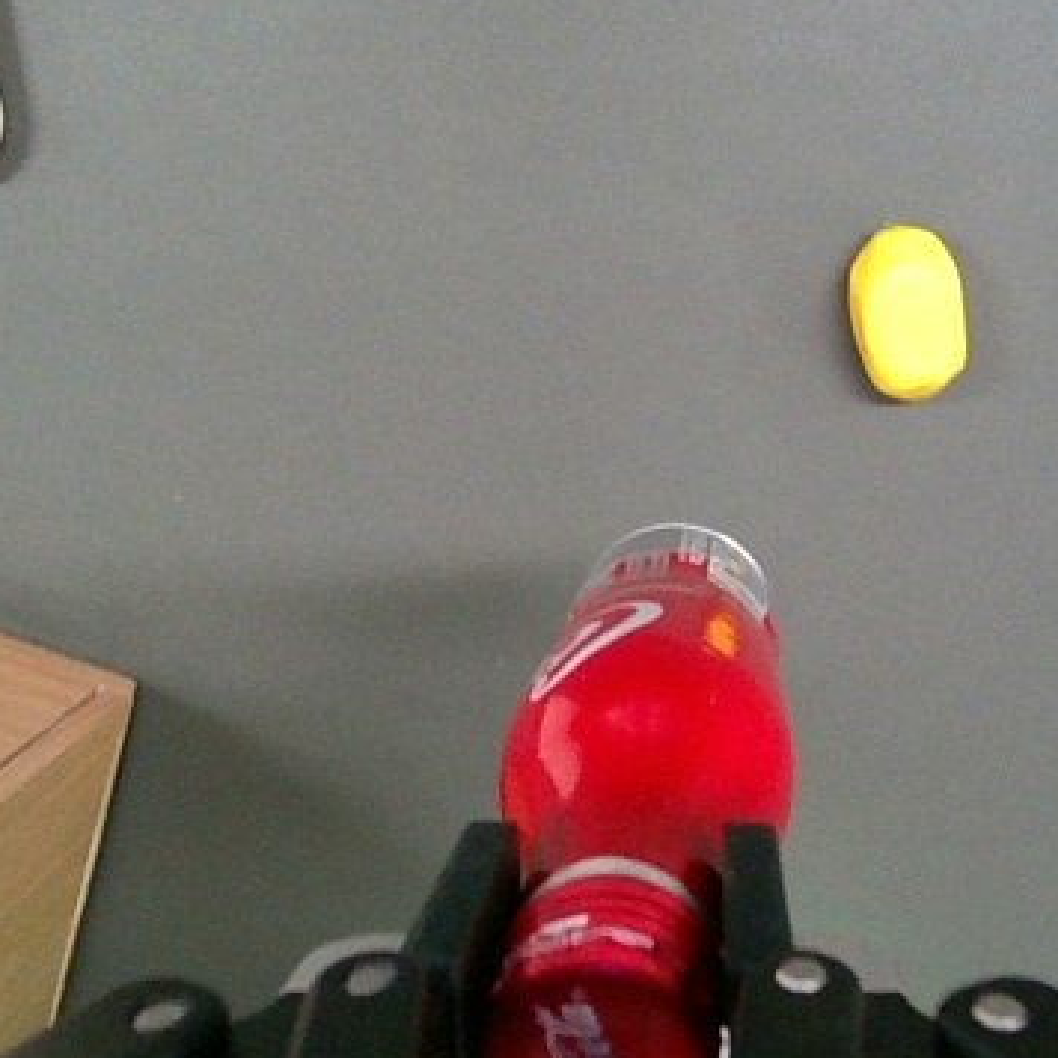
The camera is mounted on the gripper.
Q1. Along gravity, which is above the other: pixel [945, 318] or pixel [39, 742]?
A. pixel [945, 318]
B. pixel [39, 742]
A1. B

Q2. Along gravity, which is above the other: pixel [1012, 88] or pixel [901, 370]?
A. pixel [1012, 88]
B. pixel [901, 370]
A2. B

